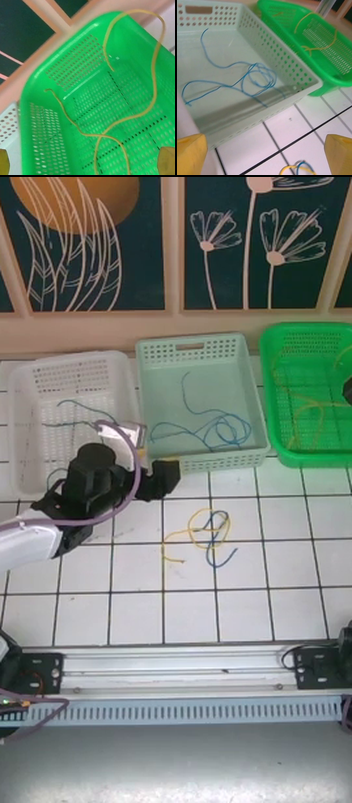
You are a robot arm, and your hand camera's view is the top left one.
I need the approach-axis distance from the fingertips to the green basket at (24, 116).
22.3 cm
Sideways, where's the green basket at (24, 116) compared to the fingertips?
10.7 cm to the left
